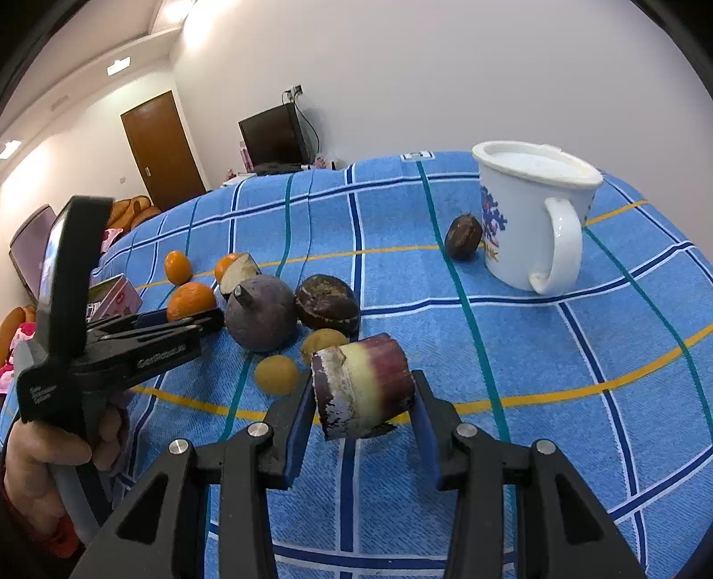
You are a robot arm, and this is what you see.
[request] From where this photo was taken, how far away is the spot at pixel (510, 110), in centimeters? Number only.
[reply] 73.0
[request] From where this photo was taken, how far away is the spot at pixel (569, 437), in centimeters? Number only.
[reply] 9.9
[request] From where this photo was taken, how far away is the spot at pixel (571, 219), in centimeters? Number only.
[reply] 11.5
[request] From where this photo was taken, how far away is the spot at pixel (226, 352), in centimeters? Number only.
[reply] 19.1
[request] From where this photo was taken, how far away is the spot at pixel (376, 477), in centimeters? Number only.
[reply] 11.1
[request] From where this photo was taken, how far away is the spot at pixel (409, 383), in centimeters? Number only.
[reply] 10.0
